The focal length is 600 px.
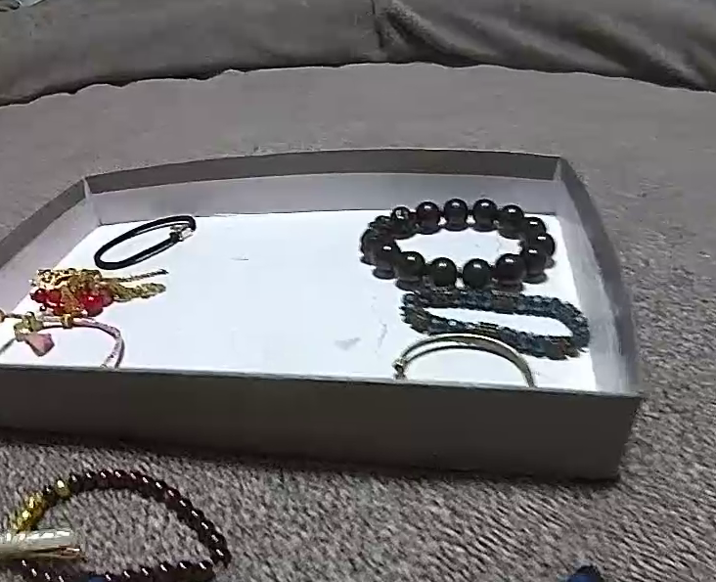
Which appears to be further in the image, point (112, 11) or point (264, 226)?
point (112, 11)

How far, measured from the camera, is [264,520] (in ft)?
0.546

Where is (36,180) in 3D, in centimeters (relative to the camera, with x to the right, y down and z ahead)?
(-29.2, -11.5, 49.7)

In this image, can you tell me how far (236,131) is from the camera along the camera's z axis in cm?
51.3

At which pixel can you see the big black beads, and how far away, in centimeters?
(457, 243), 29.8 centimeters

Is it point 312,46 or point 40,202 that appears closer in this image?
point 40,202

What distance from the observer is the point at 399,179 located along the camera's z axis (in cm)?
33.1

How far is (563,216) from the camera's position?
30.0cm

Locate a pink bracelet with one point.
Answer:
[56, 345]

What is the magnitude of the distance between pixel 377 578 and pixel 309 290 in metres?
0.152

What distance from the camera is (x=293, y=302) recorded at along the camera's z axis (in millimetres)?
268

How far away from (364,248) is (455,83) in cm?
37.6

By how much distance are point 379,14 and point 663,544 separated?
0.686m

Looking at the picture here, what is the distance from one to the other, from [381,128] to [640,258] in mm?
256

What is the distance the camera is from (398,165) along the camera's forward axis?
329mm

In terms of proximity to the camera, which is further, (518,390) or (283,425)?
(283,425)

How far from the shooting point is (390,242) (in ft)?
0.923

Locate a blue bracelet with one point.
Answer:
(496, 321)

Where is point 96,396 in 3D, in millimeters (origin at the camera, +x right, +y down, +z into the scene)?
(-88, 33, 186)

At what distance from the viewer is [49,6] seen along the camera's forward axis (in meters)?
1.172
